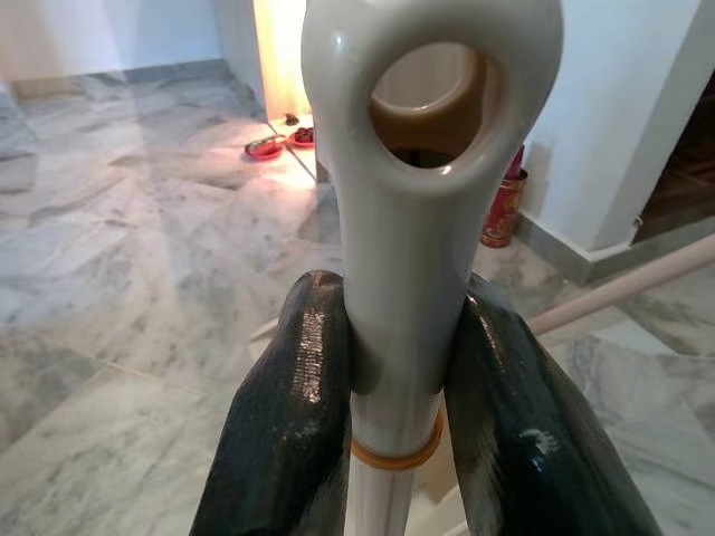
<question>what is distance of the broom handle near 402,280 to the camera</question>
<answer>6.8 centimeters</answer>
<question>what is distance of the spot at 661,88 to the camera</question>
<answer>91.5 centimeters</answer>
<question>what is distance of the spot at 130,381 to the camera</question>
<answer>98.4 centimeters</answer>
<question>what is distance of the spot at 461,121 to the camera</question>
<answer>6.6 centimeters</answer>
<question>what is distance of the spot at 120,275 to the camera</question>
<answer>125.2 centimeters</answer>
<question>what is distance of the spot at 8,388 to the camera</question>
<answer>96.9 centimeters</answer>
